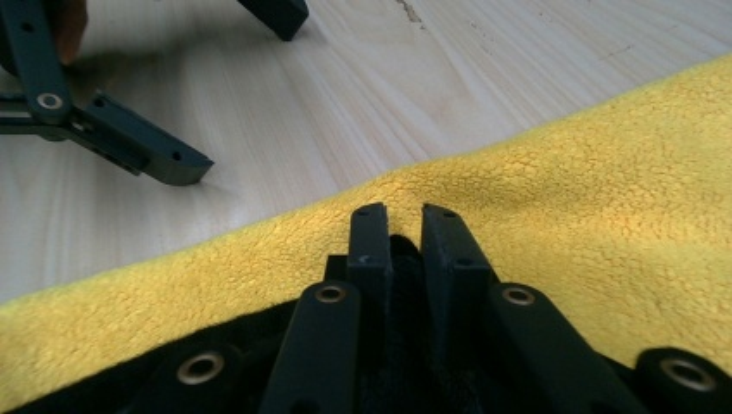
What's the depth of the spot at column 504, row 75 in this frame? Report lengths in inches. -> 6.5 inches
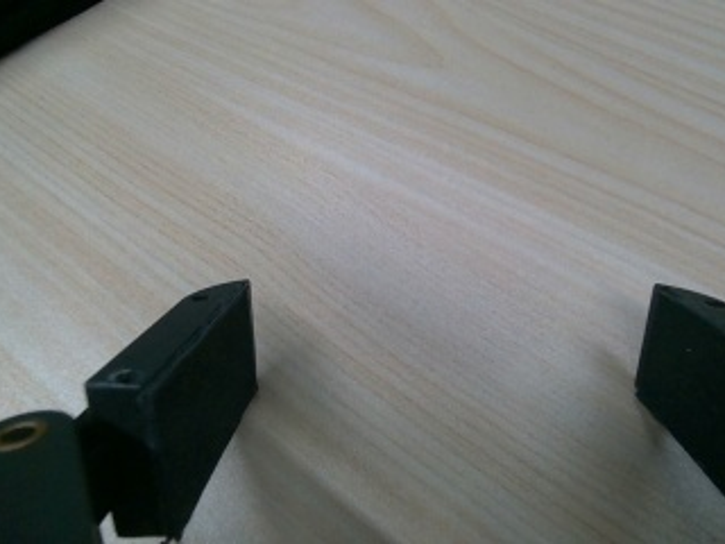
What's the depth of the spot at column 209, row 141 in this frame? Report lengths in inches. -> 5.4 inches
